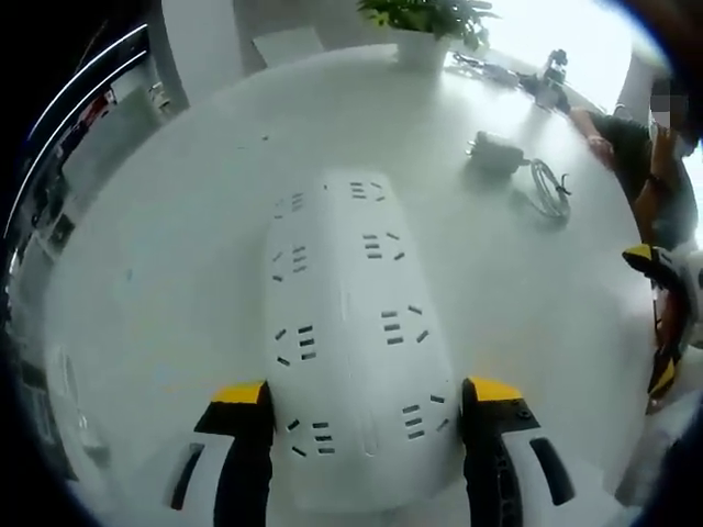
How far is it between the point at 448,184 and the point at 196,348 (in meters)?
0.242

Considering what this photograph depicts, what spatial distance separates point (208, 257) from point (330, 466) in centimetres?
17.0

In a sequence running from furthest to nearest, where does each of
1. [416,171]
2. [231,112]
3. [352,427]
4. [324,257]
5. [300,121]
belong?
[231,112]
[300,121]
[416,171]
[324,257]
[352,427]

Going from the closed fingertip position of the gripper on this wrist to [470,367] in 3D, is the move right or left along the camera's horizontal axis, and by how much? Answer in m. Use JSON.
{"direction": "right", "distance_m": 0.067}

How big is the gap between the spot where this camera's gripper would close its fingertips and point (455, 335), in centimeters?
6.1

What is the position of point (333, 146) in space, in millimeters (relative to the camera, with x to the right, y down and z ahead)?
(-30, -136, 219)

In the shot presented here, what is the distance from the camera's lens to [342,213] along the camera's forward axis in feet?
0.385

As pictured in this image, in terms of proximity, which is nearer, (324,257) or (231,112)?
(324,257)

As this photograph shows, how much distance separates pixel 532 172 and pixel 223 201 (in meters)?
0.338

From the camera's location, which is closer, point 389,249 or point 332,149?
point 389,249

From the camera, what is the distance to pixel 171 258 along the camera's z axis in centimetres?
16.1

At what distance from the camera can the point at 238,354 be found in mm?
125

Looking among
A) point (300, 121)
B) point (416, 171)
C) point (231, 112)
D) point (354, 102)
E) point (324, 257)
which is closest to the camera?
point (324, 257)

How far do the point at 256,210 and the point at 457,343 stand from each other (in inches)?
7.20

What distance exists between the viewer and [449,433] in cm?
7.8

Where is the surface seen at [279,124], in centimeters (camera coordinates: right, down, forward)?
(-11.3, -20.8, 25.8)

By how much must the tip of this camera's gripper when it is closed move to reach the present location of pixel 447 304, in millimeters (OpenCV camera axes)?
(56, -32, 13)

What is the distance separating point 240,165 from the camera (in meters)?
0.215

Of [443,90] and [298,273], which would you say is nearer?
[298,273]

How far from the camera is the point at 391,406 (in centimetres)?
8.5

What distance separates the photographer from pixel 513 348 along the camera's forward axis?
0.121 meters

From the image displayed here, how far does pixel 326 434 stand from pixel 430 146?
0.265 meters

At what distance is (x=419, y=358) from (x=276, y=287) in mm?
75

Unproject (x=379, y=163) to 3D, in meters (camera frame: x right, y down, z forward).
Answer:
(0.017, -0.106, 0.202)

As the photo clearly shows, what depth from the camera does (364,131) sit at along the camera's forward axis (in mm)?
234

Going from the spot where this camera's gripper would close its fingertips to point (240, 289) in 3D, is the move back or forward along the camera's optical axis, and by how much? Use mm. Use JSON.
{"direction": "forward", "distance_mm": 21}

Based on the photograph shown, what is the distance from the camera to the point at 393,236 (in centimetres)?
11.7
